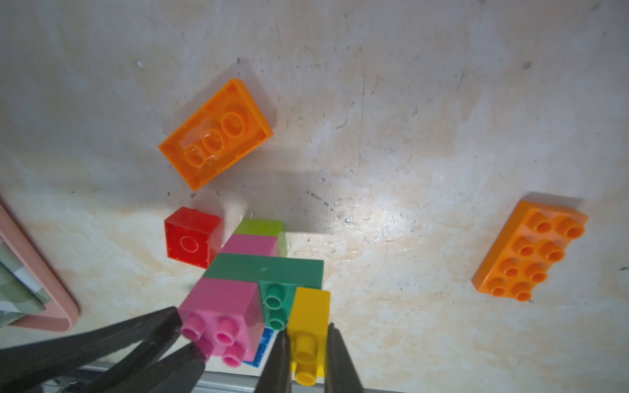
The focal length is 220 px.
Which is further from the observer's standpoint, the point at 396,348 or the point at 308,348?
the point at 396,348

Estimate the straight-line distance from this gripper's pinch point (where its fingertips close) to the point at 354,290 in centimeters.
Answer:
9.6

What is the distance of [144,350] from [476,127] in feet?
0.66

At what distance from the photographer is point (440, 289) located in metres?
0.17

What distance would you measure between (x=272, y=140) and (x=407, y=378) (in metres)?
0.26

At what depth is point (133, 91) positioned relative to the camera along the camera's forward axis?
135mm

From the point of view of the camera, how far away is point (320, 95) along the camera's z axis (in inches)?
4.78

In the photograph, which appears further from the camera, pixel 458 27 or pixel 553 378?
pixel 553 378

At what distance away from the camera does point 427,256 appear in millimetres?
159

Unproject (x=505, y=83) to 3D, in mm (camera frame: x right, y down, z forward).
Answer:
(96, -58, 108)

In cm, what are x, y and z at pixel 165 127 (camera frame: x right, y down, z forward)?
(-9.3, -4.9, 14.2)

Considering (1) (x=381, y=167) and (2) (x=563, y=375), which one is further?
(2) (x=563, y=375)

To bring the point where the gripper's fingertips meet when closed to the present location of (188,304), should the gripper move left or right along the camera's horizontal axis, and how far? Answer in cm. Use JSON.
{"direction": "left", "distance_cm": 5.5}

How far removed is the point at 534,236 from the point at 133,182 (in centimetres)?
27.1

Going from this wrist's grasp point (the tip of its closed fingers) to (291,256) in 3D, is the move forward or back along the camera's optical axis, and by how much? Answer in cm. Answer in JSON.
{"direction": "forward", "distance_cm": 8.1}

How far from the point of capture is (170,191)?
16.4cm

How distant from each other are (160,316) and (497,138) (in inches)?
7.65

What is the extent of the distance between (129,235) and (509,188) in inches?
11.13

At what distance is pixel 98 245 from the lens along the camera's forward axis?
20.2 centimetres

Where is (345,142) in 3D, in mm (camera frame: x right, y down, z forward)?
(21, -36, 131)

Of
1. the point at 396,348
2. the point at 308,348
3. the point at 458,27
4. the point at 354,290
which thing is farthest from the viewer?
the point at 396,348

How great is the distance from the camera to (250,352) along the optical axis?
103 millimetres

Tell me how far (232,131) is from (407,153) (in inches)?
4.02

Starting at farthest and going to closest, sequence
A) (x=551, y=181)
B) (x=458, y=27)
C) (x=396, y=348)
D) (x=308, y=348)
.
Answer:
(x=396, y=348) → (x=551, y=181) → (x=458, y=27) → (x=308, y=348)

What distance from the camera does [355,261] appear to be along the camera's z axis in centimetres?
17.0

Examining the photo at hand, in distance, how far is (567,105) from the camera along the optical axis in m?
0.11

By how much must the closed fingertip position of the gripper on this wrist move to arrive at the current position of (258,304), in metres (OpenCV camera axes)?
(-0.025, -0.008, 0.009)
